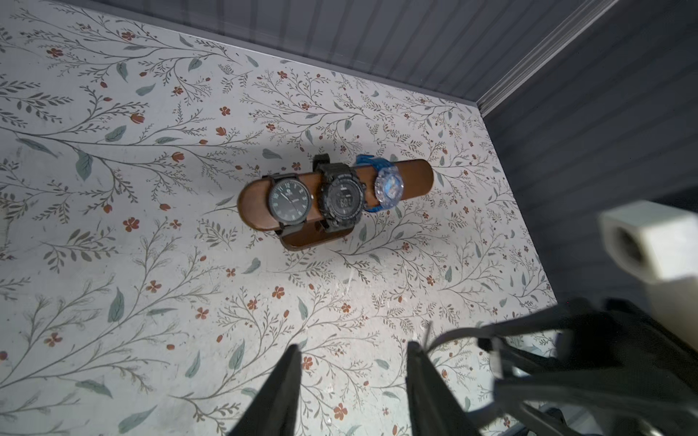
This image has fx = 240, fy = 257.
Input: For this image, determine the depth of point (592, 32). (Unit: inches)
Output: 22.2
Input: What's the camera's distance to point (404, 185)? (Unit: inches)
Output: 11.6
Input: Estimate the camera's range to point (209, 130). (Unit: inches)
Output: 14.9
Input: Work out how far point (557, 39) is from the camera's viewpoint. (Unit: inches)
Output: 24.1
Input: Depth of point (104, 283) from the viewer? (Unit: inches)
Output: 10.7
Input: hey which is further back, point (568, 226) or point (305, 139)
Output: point (568, 226)
Input: Find the distance between point (404, 185) and point (305, 139). (Unit: inches)
Output: 9.2
Input: How far from point (592, 32) is point (209, 130)? (Unit: inches)
Output: 33.5
